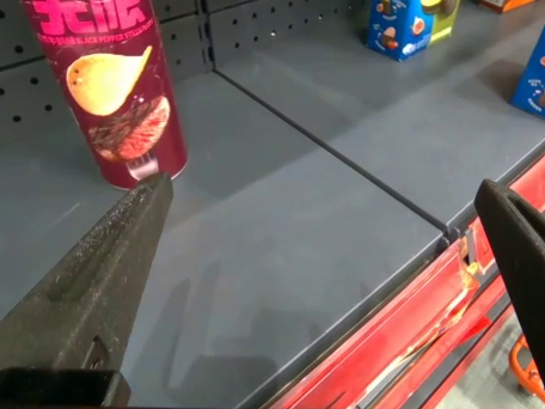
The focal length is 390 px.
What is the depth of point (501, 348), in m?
1.08
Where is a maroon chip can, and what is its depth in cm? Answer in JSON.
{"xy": [95, 25], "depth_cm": 17.5}
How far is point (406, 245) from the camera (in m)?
0.21
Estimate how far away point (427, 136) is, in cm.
28.0
